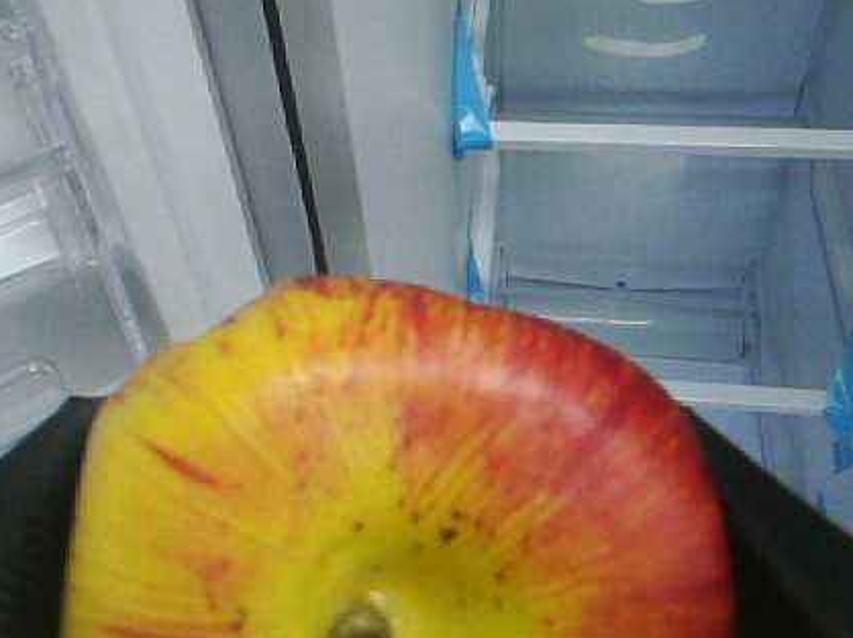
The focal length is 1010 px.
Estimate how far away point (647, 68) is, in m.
0.979
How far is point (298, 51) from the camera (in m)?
0.361
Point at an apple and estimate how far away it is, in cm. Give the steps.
Pixel: (396, 522)
Edges: (76, 510), (719, 510)
Span in the image = 719 − 76 = 643 px
Actual span ≈ 5.6 cm
Distance = focal length × actual span / span in the image = 1010 × 5.6 / 643 = 8.8 cm
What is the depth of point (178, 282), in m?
0.335
